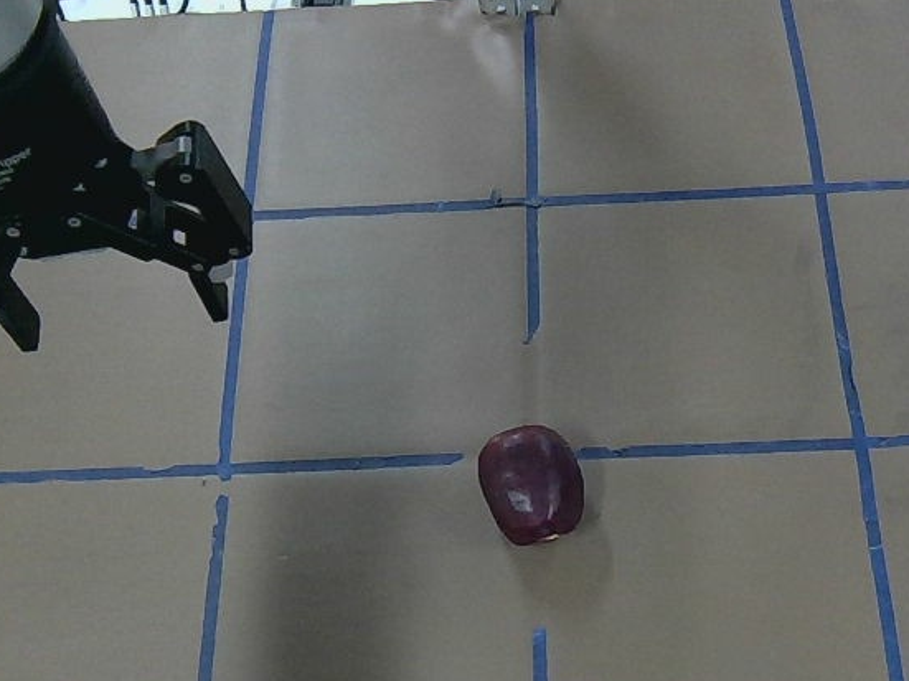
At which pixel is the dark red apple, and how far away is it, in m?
(530, 477), 0.802 m
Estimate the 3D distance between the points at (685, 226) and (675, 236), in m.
0.014
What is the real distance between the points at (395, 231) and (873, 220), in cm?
39.9
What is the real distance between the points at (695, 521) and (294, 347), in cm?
35.3
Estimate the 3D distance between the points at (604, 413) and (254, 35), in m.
0.516
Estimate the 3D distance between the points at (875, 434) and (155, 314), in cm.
58.6
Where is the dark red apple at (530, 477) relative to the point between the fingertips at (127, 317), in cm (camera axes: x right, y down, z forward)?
19.7, 7.7, 25.0
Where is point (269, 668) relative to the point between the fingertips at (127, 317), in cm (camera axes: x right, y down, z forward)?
1.0, 21.5, 27.5
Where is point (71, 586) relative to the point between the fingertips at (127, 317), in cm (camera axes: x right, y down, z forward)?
-14.4, 15.9, 30.8
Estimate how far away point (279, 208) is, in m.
0.993
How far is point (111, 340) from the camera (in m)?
0.949
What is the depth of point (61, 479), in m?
0.898
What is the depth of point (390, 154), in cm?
100.9
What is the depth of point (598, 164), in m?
0.993
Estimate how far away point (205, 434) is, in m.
0.908
